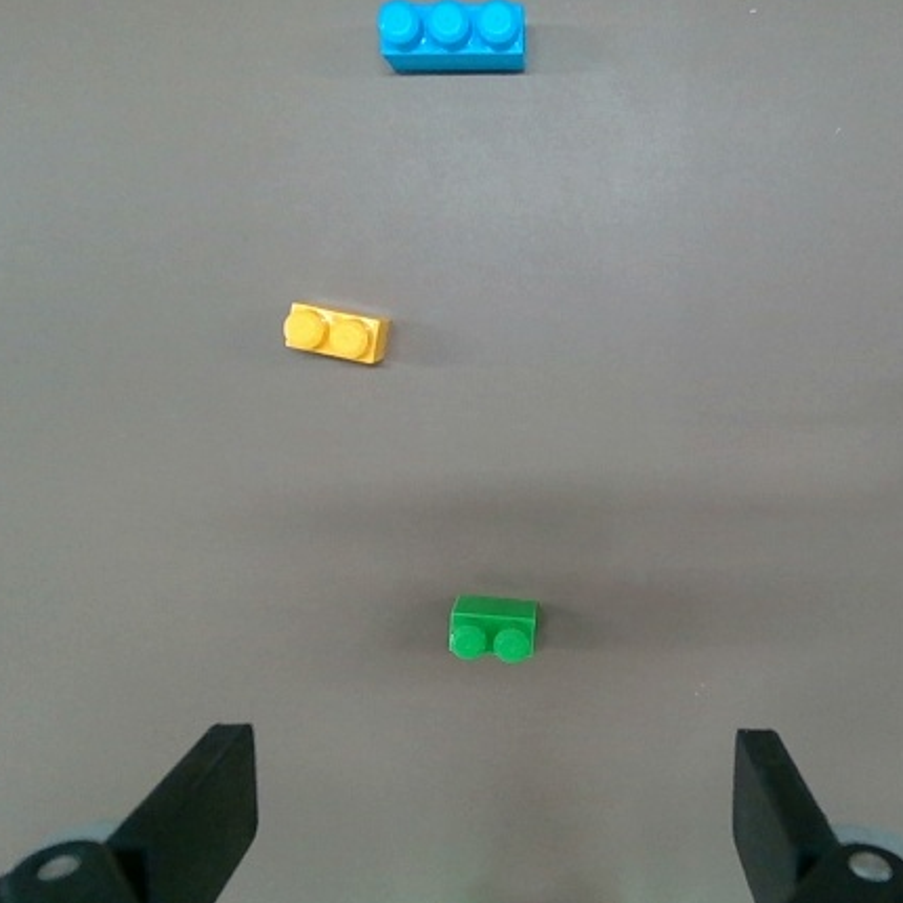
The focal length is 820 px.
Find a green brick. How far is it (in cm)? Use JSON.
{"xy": [486, 624], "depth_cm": 59.7}
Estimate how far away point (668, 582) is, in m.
0.636
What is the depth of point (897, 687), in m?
0.651
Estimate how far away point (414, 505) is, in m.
0.626
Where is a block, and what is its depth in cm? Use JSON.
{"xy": [448, 36], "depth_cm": 52.4}
